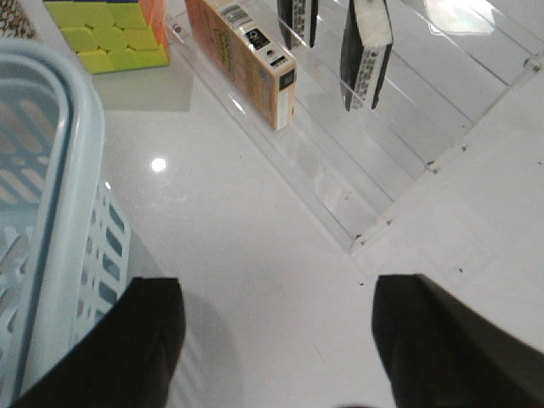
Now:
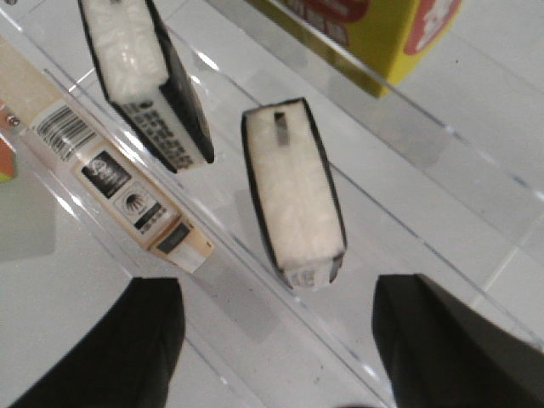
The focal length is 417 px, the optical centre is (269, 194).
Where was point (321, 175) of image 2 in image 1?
[386, 15]
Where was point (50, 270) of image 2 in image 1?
[186, 119]
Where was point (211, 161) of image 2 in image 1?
[312, 46]
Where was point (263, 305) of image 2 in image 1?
[319, 157]
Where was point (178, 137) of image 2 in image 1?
[305, 16]
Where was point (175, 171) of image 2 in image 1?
[290, 48]
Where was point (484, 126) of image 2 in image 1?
[475, 81]
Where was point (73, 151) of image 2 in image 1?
[239, 26]
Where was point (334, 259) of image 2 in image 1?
[388, 47]
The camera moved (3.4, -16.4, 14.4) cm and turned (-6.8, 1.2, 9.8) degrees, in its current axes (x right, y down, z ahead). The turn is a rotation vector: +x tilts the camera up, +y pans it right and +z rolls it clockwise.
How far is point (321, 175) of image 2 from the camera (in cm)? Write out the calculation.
In image 1: (386, 15)
Lens distortion: small
Without the rotation = (386, 15) rotated by (6.8, -1.2, -9.8) degrees = (345, -64)
Disparity in y = -64 − 175 = -239 px
Pixels from centre = -64 − 194 = -258 px
Depth = (focal length × move down − pixels from centre × move ahead) ÷ disparity = (417 × (-16.4) − (-258) × 14.4) ÷ (-239) = (-6838.8 − (-3715.2)) ÷ (-239) = -3123.6 ÷ (-239) = 13.1 cm
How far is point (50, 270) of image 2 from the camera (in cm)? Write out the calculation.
In image 1: (186, 119)
Lens distortion: small
Without the rotation = (186, 119) rotated by (6.8, -1.2, -9.8) degrees = (158, 83)
Disparity in y = 83 − 270 = -187 px
Pixels from centre = 83 − 194 = -111 px
Depth = (focal length × move down − pixels from centre × move ahead) ÷ disparity = (417 × (-16.4) − (-111) × 14.4) ÷ (-187) = (-6838.8 − (-1598.4)) ÷ (-187) = -5240.4 ÷ (-187) = 28.0 cm
